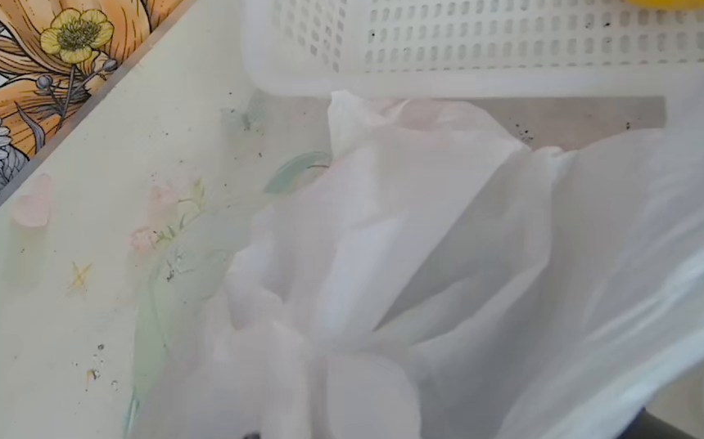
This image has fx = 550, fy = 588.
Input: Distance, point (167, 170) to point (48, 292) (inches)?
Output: 6.0
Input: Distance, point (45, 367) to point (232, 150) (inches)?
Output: 9.3
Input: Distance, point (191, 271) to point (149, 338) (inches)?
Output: 2.4
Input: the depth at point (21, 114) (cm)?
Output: 48.5
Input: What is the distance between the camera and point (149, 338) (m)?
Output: 0.430
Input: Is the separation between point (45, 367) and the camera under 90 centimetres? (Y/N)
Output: Y
